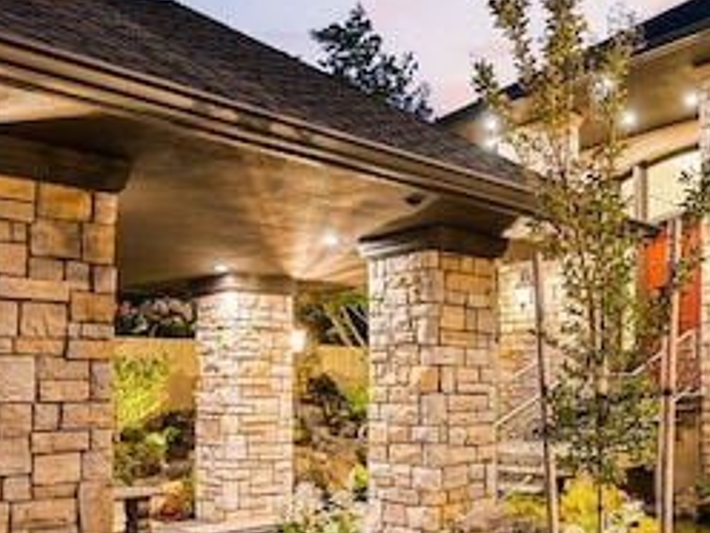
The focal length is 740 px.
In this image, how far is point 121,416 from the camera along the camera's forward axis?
9555 mm

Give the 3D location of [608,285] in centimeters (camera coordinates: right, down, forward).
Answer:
(107, 8, 295)

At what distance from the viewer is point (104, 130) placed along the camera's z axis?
4096 millimetres

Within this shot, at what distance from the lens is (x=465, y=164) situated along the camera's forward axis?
534 cm

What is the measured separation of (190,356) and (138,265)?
5092 millimetres

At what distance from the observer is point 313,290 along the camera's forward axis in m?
9.38

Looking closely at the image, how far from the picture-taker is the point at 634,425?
9.52ft

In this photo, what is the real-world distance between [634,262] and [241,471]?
20.0ft

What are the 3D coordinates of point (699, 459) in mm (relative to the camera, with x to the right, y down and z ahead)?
(4647, 2589, 8996)

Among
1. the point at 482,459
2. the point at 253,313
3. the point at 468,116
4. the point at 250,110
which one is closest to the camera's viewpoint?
the point at 250,110

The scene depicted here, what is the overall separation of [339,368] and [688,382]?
6.37m

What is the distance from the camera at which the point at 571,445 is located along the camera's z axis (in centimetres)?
303

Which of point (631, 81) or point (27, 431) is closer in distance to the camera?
point (27, 431)

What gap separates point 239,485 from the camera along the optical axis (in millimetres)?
8139

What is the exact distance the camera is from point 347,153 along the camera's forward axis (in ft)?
13.9

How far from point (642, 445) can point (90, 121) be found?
9.83 feet

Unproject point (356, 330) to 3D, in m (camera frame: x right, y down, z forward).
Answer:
(0.13, 1.18, 13.11)

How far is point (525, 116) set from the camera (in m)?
3.32

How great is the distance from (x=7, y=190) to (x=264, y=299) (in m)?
4.37

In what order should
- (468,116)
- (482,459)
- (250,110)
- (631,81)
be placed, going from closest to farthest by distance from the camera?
(250,110), (482,459), (631,81), (468,116)

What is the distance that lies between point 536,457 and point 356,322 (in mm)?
6478

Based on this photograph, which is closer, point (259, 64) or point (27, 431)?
point (27, 431)

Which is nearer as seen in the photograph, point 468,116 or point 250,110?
point 250,110
